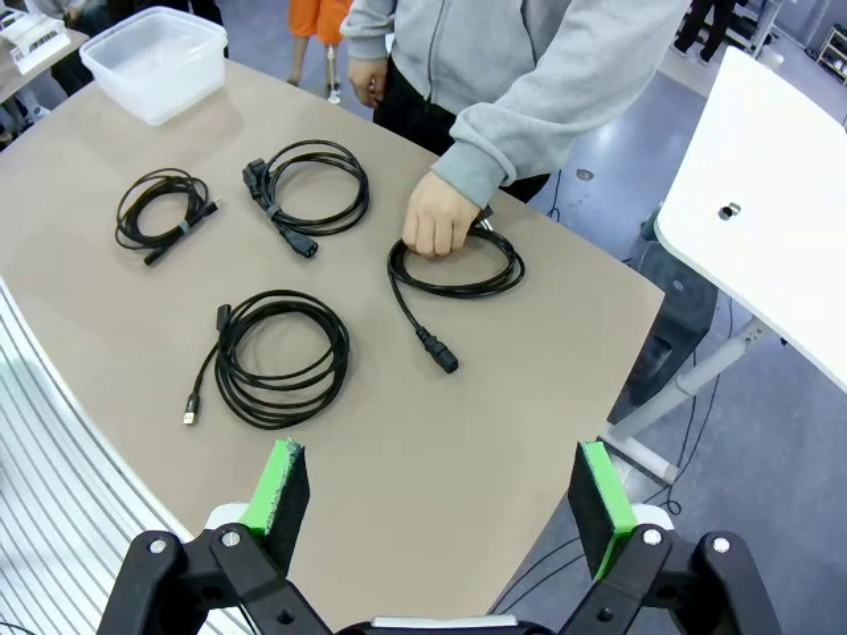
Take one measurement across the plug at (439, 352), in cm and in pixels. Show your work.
Actual size ≈ 6.2 cm
Endpoints: (417, 330), (456, 369)
Size in the image = sqrt((456 - 417)^2 + (369 - 330)^2) = 55 px
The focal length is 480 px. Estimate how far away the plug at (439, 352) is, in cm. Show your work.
Distance = focal length * actual size / size in the image = 480 * 6.2 / 55 = 54.1 cm
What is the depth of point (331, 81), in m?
2.110
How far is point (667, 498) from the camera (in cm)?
133.0
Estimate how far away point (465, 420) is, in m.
0.507
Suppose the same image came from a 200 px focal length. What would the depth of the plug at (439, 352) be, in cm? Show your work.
Distance = focal length * actual size / size in the image = 200 * 6.2 / 55 = 22.5 cm
